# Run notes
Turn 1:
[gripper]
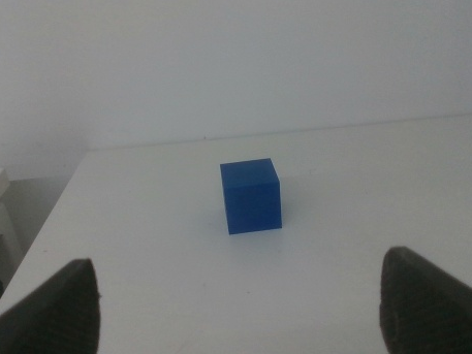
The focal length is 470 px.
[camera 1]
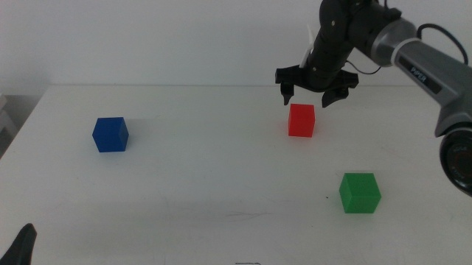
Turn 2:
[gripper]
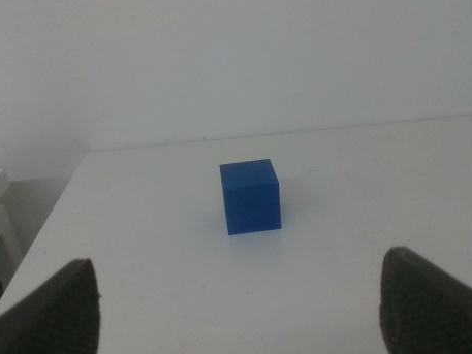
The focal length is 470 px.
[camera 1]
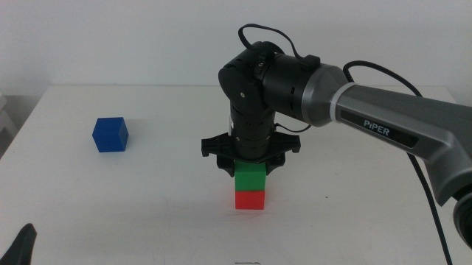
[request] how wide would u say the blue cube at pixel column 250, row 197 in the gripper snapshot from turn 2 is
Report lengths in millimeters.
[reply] Roughly 51 mm
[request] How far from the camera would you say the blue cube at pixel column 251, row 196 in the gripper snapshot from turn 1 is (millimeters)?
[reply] Roughly 419 mm
